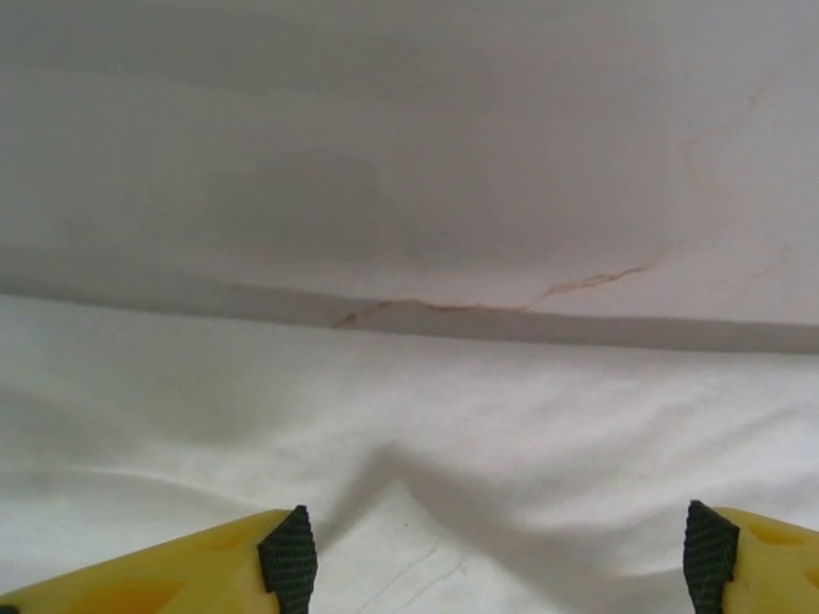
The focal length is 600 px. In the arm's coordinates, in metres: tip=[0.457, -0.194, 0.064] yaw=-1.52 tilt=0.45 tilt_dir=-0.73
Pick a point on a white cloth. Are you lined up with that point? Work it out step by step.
White cloth: pixel (495, 491)
Spot straight below the gripper: (437, 452)
Gap right in the image ≈ 0.013 m
Gap up in the image ≈ -0.012 m
Image right, in the arm's axes = (cos(yaw), sin(yaw)) = (cos(-1.52), sin(-1.52)) = (0.051, -0.999)
Image up, in the arm's axes = (-sin(yaw), cos(yaw)) = (0.999, 0.051)
Move = gap right * image right + gap up * image up = 0.013 * (0.051, -0.999) + (-0.012) * (0.999, 0.051) = (-0.011, -0.014) m
New position = tip + move = (0.457, -0.194) + (-0.011, -0.014) = (0.446, -0.208) m
Distance to move = sqrt((-0.011)^2 + (-0.014)^2) = 0.018 m
Lined up (within 0.02 m)? 0.018 < 0.02, so yes
